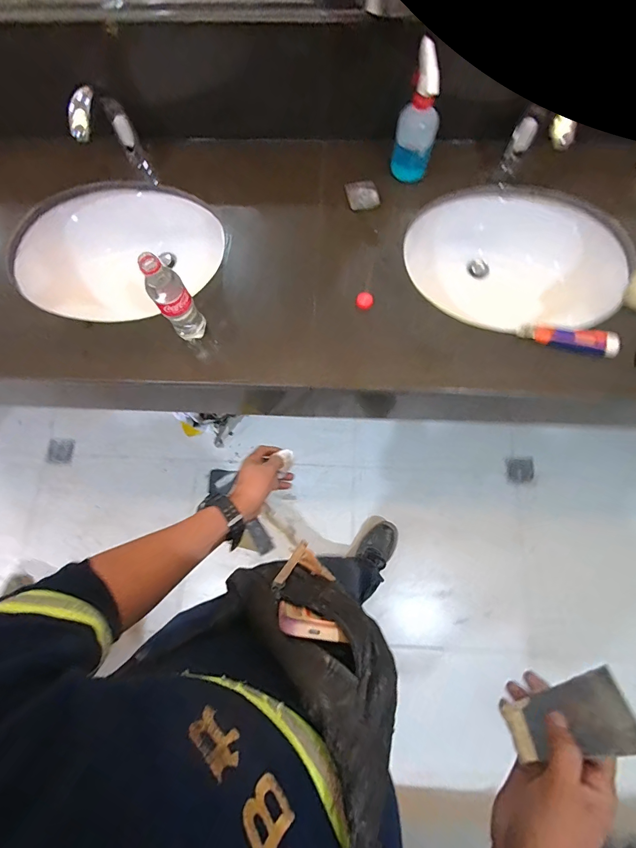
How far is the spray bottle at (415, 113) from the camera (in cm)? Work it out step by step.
Opposite edges: (434, 42), (396, 179)
Actual size ≈ 25.9 cm
Apparent size = √((434 - 396)² + (179 - 42)²) = 142 px
Focal length ≈ 370 px
Depth = focal length × actual size / apparent size = 370 × 25.9 / 142 = 67.5 cm
